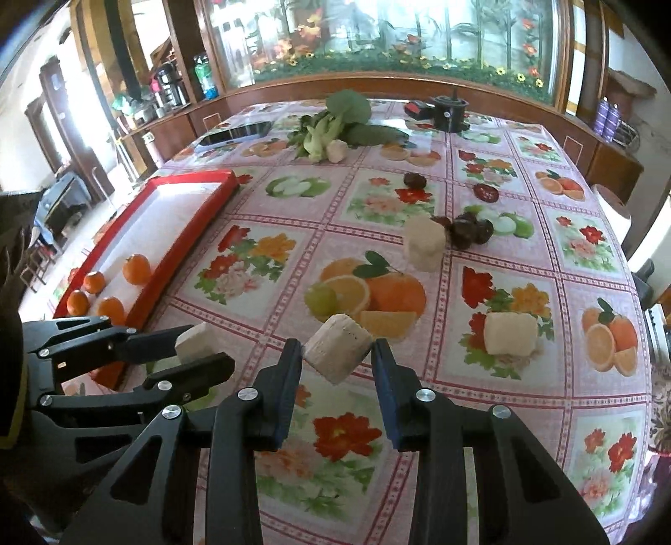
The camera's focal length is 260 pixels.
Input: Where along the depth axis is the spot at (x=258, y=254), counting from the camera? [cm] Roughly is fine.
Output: about 24 centimeters
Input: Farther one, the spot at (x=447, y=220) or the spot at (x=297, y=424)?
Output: the spot at (x=447, y=220)
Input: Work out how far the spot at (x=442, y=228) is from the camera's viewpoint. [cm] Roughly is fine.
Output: about 19 centimeters
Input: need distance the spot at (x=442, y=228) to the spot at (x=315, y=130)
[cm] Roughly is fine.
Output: about 25 centimeters
